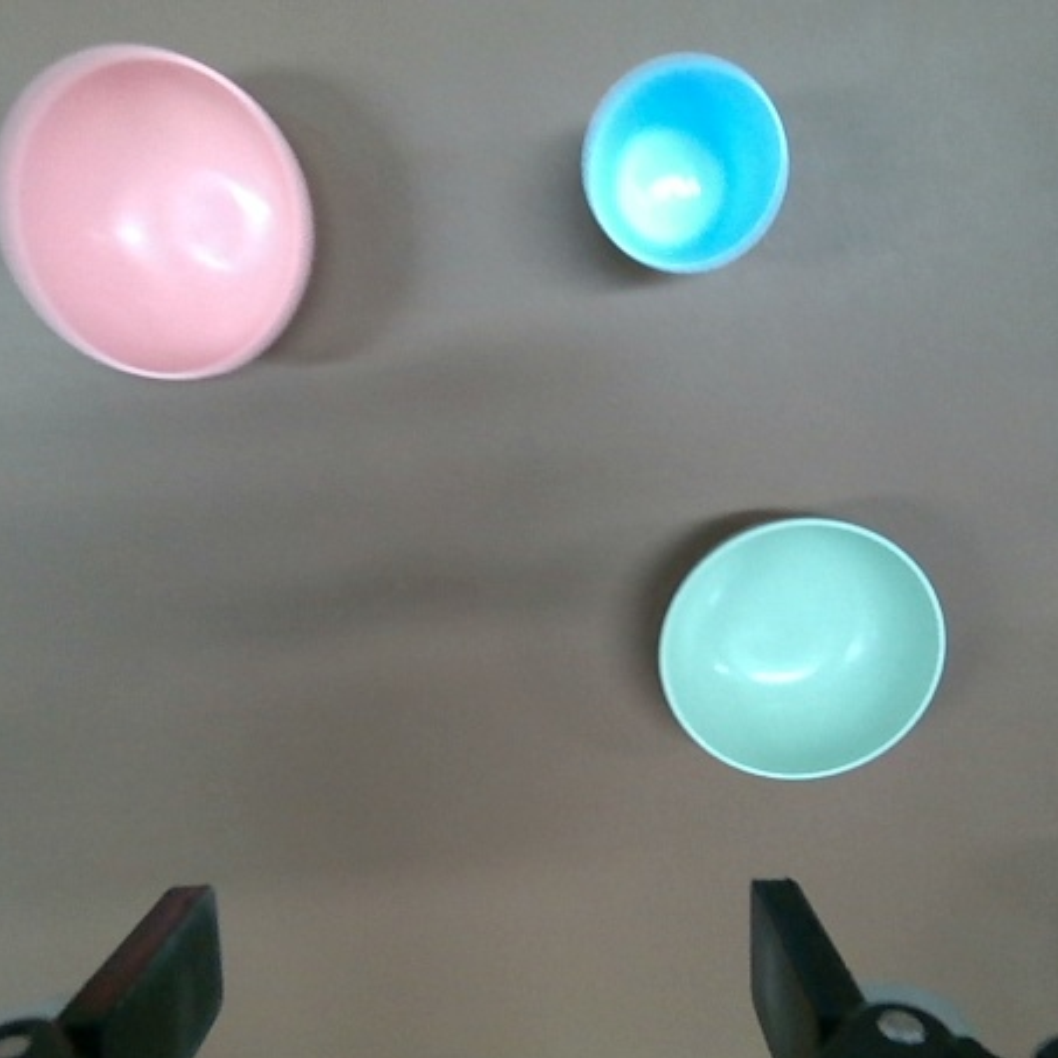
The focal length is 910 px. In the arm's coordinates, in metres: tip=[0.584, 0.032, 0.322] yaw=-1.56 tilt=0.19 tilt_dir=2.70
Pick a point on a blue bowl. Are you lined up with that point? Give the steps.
Blue bowl: at (685, 145)
Going straight down, the gripper lands at: (572, 502)
Gap right in the picture: about 0.053 m
Gap up in the picture: about 0.170 m
Picture right, in the arm's axes = (cos(yaw), sin(yaw)) = (cos(-1.56), sin(-1.56)) = (0.011, -1.000)
Picture up, in the arm's axes = (-sin(yaw), cos(yaw)) = (1.000, 0.011)
Move = gap right * picture right + gap up * picture up = 0.053 * (0.011, -1.000) + 0.170 * (1.000, 0.011) = (0.171, -0.051) m
Goal = tip + move = (0.584, 0.032) + (0.171, -0.051) = (0.755, -0.019) m
Distance to move = sqrt(0.171^2 + (-0.051)^2) = 0.178 m
Lined up (within 0.02 m)? 0.178 >= 0.02, so no
